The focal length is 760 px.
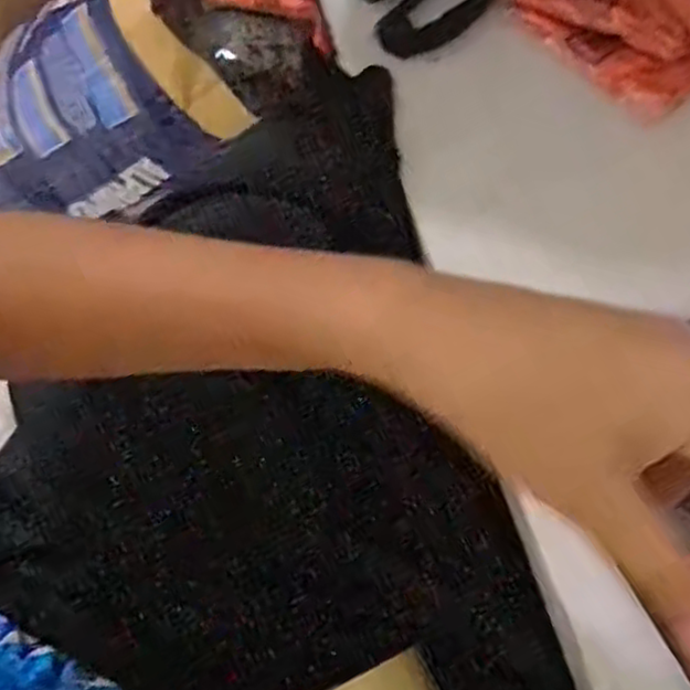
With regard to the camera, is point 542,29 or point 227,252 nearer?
point 227,252

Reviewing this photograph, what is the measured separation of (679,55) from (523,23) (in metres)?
0.095

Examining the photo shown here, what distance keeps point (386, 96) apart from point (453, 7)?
0.076 metres

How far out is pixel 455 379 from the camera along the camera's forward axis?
206mm

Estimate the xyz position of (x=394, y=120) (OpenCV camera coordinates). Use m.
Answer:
(0.030, -0.134, 0.449)

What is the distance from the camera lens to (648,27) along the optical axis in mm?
442

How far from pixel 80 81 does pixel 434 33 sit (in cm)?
58.0

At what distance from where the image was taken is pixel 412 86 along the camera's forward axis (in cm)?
46.0

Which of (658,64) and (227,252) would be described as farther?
(658,64)

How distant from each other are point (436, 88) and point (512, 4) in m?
0.072

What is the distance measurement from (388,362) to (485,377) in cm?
2.7

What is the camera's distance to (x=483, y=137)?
0.444 meters

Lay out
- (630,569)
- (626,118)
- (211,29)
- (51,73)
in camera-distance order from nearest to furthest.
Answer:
1. (630,569)
2. (626,118)
3. (211,29)
4. (51,73)

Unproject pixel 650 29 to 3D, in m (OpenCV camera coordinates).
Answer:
(0.183, -0.189, 0.441)

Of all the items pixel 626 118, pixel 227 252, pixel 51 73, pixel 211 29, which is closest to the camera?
pixel 227 252

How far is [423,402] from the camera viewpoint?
0.695 feet

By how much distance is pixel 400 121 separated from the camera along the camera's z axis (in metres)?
0.450

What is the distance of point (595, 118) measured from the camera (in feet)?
1.440

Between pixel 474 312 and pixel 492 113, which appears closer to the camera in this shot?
pixel 474 312

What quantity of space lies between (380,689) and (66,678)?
0.152 meters

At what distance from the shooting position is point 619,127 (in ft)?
1.431

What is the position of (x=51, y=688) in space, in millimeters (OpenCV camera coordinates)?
(-137, 161, 366)

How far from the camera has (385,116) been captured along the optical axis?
453mm
